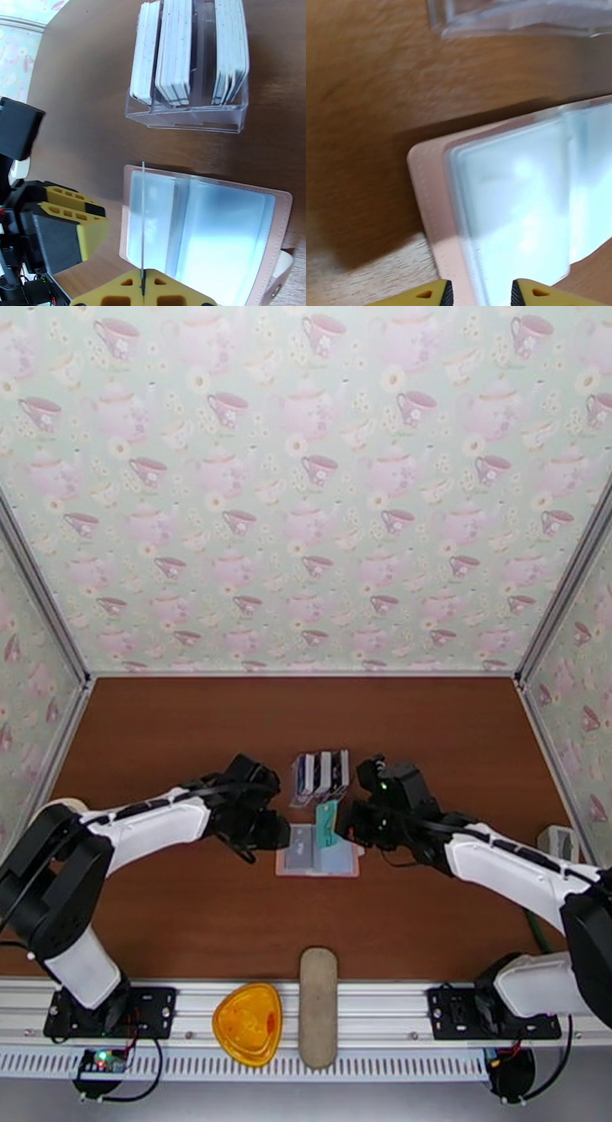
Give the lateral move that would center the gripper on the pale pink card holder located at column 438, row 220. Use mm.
Approximately 23 mm left.

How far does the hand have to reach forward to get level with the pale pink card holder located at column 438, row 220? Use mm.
The pale pink card holder located at column 438, row 220 is 26 mm ahead.

